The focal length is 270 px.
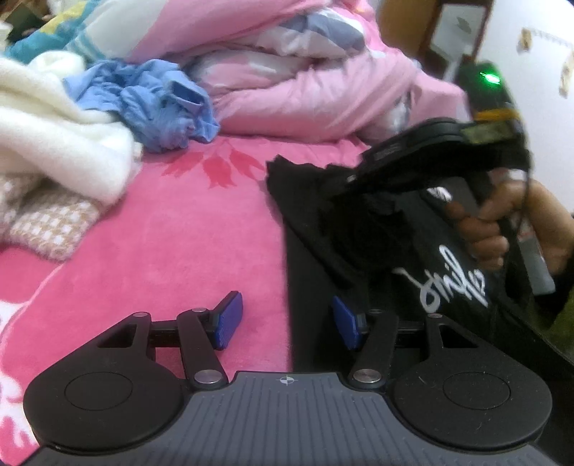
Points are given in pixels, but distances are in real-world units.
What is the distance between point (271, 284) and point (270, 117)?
29.8 centimetres

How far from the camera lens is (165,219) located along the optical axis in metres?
0.205

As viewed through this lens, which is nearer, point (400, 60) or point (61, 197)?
point (61, 197)

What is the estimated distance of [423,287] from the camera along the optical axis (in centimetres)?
22.4

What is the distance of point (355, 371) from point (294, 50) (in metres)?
0.463

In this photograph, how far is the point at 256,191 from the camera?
0.284 metres

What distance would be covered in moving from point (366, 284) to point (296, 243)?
0.065 m

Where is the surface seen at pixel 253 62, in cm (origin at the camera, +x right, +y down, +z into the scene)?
(-5.5, -27.6, 35.9)

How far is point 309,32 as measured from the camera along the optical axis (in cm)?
35.3

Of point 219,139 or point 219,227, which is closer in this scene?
point 219,227

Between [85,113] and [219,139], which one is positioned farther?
[219,139]

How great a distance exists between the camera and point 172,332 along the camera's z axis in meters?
0.086

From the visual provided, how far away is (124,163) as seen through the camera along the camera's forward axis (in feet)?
0.631

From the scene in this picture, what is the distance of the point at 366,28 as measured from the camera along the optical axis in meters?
0.547

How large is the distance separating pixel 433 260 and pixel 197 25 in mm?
417

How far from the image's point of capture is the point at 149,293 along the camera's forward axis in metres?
0.146

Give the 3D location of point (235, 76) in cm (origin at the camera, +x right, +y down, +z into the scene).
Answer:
(-7.9, -24.1, 34.9)

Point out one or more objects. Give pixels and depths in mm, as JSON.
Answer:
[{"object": "pink bedspread", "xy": [201, 229], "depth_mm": 210}, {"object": "black shirt", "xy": [448, 251], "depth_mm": 293}]
